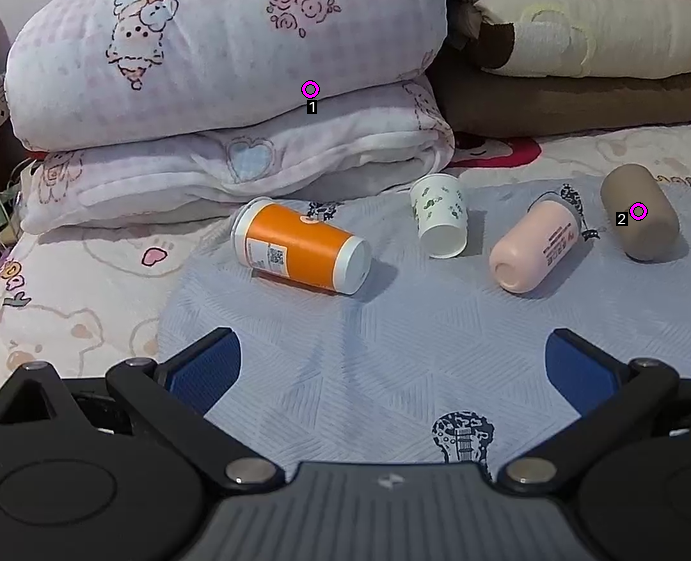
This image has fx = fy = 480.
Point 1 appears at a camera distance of 55.5 cm.
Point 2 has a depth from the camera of 43.9 cm.
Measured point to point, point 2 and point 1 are 41.2 cm apart.
